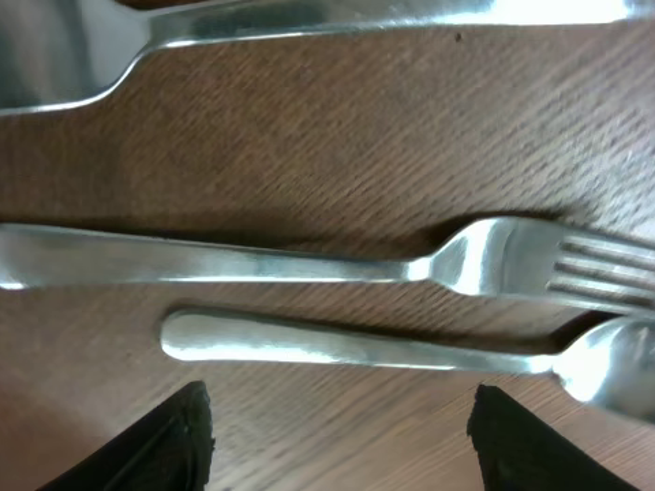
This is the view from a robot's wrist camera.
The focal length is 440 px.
Operator: Distance from camera: which is greater, pixel (94, 182) or pixel (500, 398)?
Robot: pixel (94, 182)
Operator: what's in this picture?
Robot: Silver metal cutlery, including a fork and a spoon, lies on a brown wood-grain surface, with two dark gripper fingers at the bottom edge.
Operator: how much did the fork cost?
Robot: Can't tell the fork's price from a photo.
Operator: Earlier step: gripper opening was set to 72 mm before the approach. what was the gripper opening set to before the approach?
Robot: It was set to 72 mm.
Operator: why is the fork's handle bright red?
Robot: It isn't red, it's silver.
